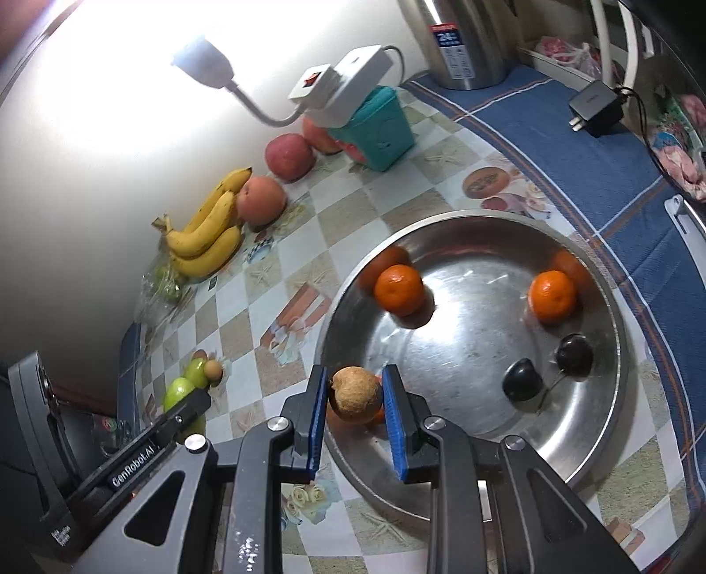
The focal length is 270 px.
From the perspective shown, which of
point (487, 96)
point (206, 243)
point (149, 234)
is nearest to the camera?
point (487, 96)

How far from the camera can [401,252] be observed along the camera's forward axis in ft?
0.74

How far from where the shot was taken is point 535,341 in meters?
0.17

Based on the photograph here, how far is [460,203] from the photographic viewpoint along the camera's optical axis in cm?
23.6

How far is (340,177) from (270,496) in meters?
0.36

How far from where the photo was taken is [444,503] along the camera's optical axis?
1.74 inches

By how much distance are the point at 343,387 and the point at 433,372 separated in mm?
113

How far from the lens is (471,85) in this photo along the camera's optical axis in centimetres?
27.7

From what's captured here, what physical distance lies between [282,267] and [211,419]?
0.762 ft

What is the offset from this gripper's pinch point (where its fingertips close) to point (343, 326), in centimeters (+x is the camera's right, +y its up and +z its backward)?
(-0.8, 1.8, -10.1)

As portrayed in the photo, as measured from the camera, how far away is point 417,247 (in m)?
0.22

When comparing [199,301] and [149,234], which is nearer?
[199,301]

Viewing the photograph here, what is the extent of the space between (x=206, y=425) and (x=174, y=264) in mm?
295

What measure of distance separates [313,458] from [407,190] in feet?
0.90

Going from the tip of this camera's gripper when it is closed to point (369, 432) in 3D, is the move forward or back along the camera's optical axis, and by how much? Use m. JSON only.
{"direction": "forward", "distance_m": 0.076}

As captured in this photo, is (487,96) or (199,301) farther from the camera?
(199,301)

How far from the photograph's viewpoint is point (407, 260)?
0.23 metres

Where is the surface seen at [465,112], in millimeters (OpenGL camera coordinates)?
(153, 255, -272)

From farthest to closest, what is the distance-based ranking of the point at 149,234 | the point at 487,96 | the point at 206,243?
the point at 149,234, the point at 206,243, the point at 487,96

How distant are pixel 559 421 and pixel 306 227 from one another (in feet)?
1.11

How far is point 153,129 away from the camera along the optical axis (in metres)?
0.31

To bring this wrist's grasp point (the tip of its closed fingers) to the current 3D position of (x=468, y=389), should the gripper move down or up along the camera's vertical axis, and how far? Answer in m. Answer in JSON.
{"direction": "down", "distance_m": 0.028}

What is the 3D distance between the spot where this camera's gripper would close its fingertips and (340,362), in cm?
9.8

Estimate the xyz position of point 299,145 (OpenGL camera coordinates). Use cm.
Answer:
(-7.7, 23.6, -34.9)

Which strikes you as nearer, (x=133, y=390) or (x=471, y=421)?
(x=471, y=421)

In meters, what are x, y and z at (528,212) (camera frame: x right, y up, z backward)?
(0.161, 0.083, -0.199)

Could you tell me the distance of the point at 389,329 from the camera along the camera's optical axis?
0.764 feet
